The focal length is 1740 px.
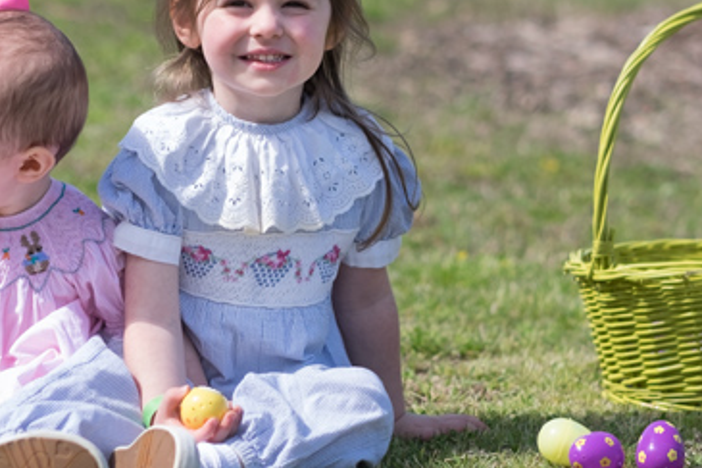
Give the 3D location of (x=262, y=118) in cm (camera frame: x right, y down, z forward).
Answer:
(-19, -24, 364)

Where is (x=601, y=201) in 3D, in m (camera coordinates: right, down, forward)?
(0.56, -0.07, 3.92)

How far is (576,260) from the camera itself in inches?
157

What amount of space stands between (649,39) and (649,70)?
376 centimetres

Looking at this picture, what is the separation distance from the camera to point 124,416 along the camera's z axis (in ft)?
11.0

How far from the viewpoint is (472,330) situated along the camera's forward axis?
187 inches

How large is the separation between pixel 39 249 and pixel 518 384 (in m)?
1.37

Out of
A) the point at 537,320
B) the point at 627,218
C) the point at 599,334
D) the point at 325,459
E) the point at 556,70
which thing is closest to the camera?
the point at 325,459

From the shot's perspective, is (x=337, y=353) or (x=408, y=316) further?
(x=408, y=316)

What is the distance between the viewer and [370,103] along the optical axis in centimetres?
717

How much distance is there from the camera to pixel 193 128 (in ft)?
11.8

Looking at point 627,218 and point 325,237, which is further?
point 627,218

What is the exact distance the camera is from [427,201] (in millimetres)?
6001

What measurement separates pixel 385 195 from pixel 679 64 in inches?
165

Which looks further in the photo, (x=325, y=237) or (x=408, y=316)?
(x=408, y=316)

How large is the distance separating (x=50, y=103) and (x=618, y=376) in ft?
5.05

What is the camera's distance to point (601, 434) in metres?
3.59

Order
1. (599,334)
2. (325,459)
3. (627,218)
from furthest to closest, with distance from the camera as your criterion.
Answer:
(627,218), (599,334), (325,459)

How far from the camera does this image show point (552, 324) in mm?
4843

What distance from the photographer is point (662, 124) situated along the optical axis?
7004mm

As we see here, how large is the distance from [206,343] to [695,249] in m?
1.56

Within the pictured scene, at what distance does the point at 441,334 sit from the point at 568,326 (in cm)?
40

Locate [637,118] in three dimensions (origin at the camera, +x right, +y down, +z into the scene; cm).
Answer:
(117, -47, 708)
